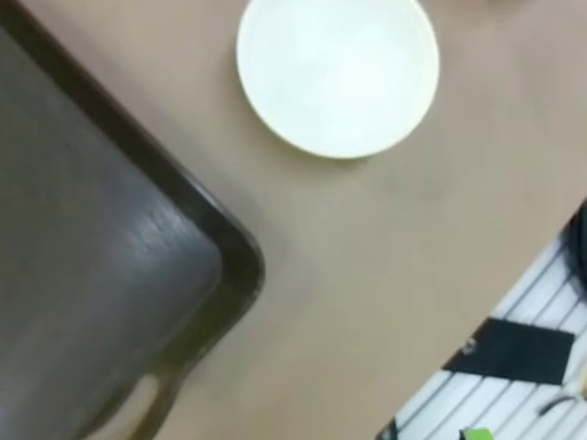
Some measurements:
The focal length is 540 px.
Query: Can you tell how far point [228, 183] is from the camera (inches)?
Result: 12.7 inches
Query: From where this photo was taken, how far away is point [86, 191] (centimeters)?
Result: 30.8 centimeters
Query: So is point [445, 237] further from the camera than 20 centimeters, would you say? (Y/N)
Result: Y
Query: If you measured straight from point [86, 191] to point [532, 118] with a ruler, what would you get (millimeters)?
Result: 305 millimeters
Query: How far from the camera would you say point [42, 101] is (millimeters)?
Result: 301 millimeters
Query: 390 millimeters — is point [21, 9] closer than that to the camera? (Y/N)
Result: Y
